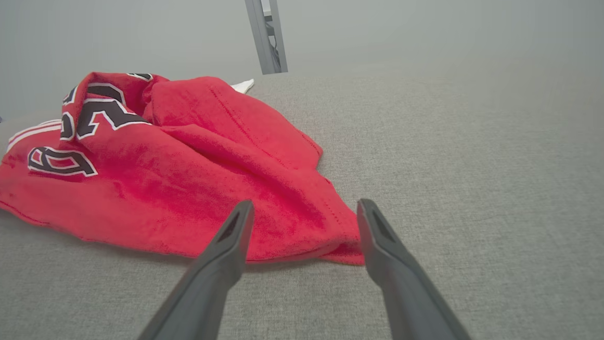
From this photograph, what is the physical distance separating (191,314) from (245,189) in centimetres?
11.5

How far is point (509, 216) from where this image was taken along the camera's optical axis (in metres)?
0.153

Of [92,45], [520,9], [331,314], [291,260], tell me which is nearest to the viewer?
[331,314]

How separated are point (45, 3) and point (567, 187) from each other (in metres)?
1.039

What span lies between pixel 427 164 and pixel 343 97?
140 millimetres

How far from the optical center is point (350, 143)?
0.734 ft

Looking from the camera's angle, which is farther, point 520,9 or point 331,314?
point 520,9

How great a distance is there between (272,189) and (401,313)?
117mm

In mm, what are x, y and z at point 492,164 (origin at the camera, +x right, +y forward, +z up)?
(138, 185, 4)

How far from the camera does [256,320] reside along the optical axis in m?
0.132

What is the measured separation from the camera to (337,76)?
35.8 cm

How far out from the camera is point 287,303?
135mm

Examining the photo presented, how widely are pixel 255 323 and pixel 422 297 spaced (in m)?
0.100

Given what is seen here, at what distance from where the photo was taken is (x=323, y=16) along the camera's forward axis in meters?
0.629

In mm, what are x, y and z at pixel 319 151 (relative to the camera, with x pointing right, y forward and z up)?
(14, 209, 15)

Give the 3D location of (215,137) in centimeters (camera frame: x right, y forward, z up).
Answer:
(-6.1, 18.3, 2.3)

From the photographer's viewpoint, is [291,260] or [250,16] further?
[250,16]

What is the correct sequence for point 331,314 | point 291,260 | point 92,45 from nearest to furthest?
point 331,314 < point 291,260 < point 92,45

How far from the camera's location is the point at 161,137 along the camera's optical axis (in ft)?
0.592

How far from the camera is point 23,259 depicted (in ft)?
0.589

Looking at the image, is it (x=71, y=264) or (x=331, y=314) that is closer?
(x=331, y=314)

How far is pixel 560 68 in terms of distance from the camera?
298mm

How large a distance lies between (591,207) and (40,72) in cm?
117.6
